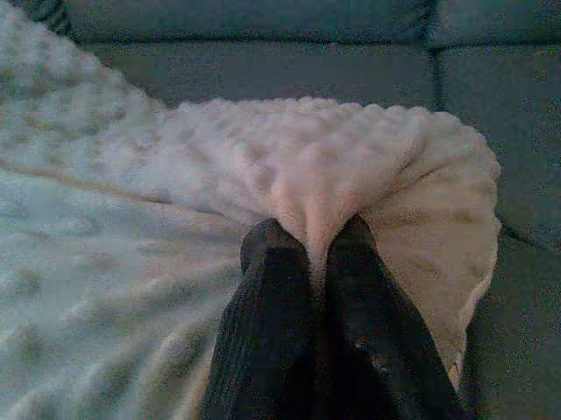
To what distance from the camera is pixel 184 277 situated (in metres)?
0.095

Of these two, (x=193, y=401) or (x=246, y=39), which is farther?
(x=246, y=39)

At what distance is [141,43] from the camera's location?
457mm

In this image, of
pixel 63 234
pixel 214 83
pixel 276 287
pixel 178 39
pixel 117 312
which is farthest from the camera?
pixel 178 39

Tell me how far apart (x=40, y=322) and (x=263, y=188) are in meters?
0.063

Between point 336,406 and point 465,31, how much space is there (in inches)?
17.03

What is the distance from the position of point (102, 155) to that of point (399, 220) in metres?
0.117

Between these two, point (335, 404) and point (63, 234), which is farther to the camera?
point (63, 234)

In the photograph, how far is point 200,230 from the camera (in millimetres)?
107

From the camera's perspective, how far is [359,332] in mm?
59

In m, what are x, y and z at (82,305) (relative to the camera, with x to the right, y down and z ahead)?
(-0.049, 0.025, 0.086)

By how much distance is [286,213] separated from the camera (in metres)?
0.082

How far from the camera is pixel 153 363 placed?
0.257 ft

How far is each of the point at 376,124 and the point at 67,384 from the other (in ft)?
0.429

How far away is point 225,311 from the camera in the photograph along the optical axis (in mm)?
68

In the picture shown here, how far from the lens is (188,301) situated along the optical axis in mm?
92

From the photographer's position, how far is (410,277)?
10.3 cm

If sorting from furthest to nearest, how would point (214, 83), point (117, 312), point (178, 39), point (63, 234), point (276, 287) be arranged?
point (178, 39) > point (214, 83) > point (63, 234) > point (117, 312) > point (276, 287)

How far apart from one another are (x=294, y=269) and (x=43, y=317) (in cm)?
6.4

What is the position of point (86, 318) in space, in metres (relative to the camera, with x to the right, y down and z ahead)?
(-0.047, 0.027, 0.084)

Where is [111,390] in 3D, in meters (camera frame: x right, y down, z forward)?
(-0.036, 0.040, 0.075)

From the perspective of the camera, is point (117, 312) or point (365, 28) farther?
point (365, 28)

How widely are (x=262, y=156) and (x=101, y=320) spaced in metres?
0.063
